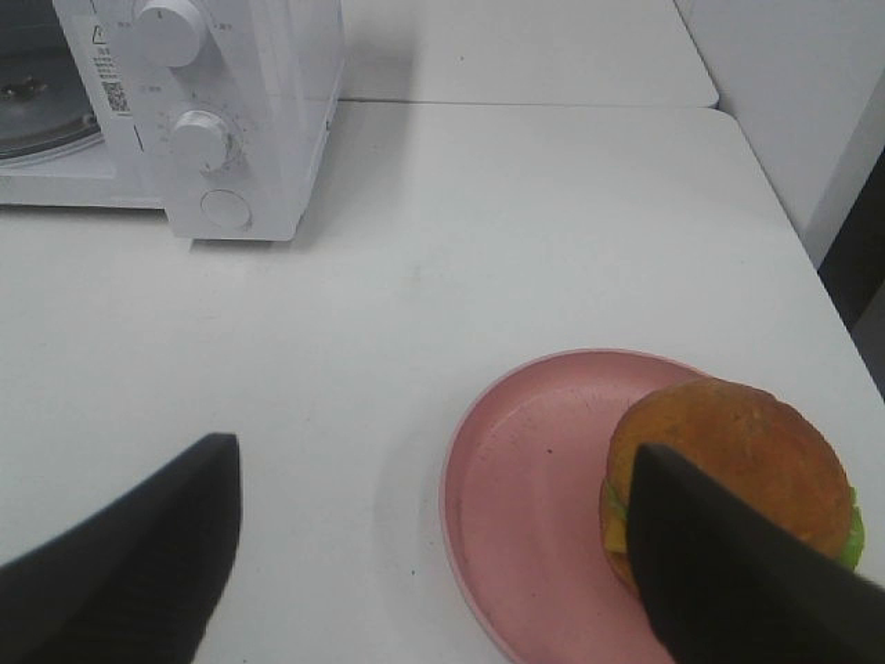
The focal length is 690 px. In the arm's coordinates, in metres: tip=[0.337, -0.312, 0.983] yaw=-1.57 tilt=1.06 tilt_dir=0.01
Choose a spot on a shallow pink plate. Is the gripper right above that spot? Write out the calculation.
Shallow pink plate: pixel (534, 513)
Where the gripper would land: below the image
Error right in the image: about 0.053 m
Error up in the image: about 0.096 m
Image right, in the arm's axes = (cos(yaw), sin(yaw)) = (cos(-1.57), sin(-1.57)) = (0.001, -1.000)
Image up, in the arm's axes = (-sin(yaw), cos(yaw)) = (1.000, 0.001)
Move = error right * image right + error up * image up = 0.053 * (0.001, -1.000) + 0.096 * (1.000, 0.001) = (0.096, -0.053) m
New position = tip + move = (0.337, -0.312) + (0.096, -0.053) = (0.433, -0.365) m
Length of the move = sqrt(0.096^2 + (-0.053)^2) = 0.110 m
Lined up (within 0.02 m)? 0.110 >= 0.02, so no
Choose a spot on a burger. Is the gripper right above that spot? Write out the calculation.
Burger: pixel (734, 476)
Where the gripper would land: below the image
Error right in the image: about 0.125 m
Error up in the image: about 0.078 m
Image right, in the arm's axes = (cos(yaw), sin(yaw)) = (cos(-1.57), sin(-1.57)) = (0.001, -1.000)
Image up, in the arm's axes = (-sin(yaw), cos(yaw)) = (1.000, 0.001)
Move = error right * image right + error up * image up = 0.125 * (0.001, -1.000) + 0.078 * (1.000, 0.001) = (0.078, -0.125) m
New position = tip + move = (0.337, -0.312) + (0.078, -0.125) = (0.415, -0.437) m
Length of the move = sqrt(0.078^2 + (-0.125)^2) = 0.147 m
Lined up (within 0.02 m)? 0.147 >= 0.02, so no
